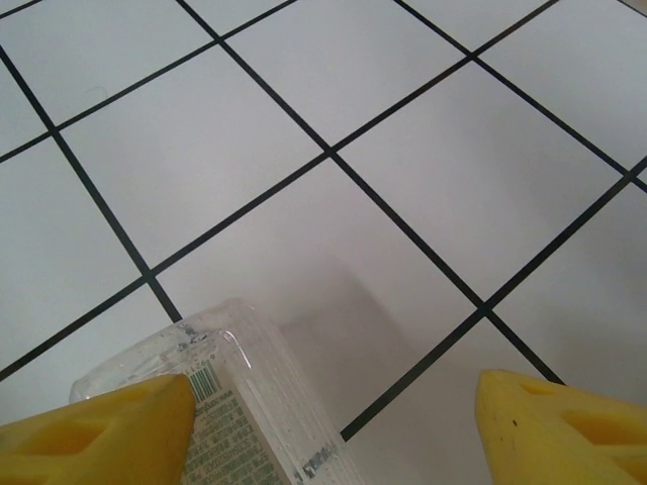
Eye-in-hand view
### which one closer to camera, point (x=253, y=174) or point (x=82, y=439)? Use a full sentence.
Weighing point (x=253, y=174) against point (x=82, y=439) for camera distance, the nearer is point (x=82, y=439).

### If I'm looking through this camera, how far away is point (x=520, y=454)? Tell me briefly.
The depth at point (x=520, y=454) is 0.073 meters.

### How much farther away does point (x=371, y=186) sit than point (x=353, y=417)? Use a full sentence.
From the camera, point (x=371, y=186) is more distant than point (x=353, y=417) by 0.039 meters.

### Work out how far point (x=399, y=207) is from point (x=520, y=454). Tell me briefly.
Going straight from point (x=399, y=207) to point (x=520, y=454) covers 0.122 meters.

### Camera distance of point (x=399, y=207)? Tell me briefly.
Point (x=399, y=207) sits 0.181 meters from the camera.

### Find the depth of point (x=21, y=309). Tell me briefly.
The depth of point (x=21, y=309) is 0.165 meters.

